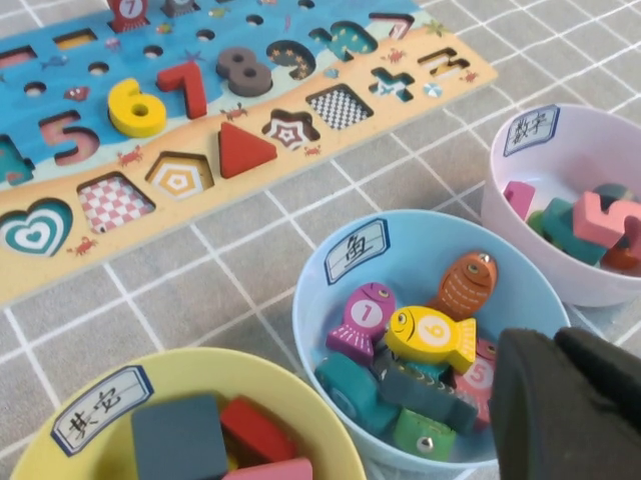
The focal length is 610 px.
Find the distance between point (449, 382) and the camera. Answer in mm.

275

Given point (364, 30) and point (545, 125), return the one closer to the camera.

point (545, 125)

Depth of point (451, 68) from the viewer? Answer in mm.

437

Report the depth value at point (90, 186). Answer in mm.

330

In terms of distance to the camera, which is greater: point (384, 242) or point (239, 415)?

point (384, 242)

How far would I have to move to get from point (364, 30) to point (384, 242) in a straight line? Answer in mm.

220

